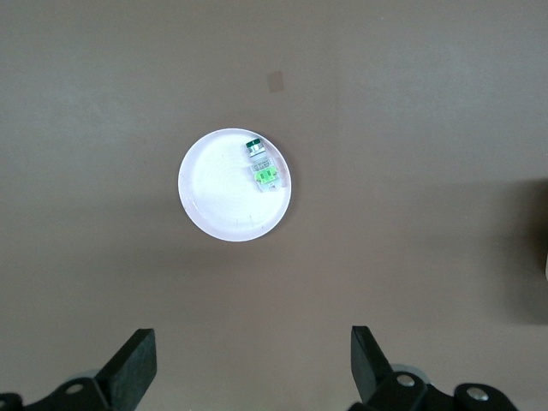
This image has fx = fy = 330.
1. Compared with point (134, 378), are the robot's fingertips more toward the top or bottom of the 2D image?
The robot's fingertips are nearer the top of the 2D image than point (134, 378).
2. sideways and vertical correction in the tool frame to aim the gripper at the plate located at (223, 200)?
It's 7.9 cm left and 4.1 cm up in the gripper's frame.
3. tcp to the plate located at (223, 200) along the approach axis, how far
39.8 cm ahead.
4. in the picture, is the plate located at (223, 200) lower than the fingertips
No.
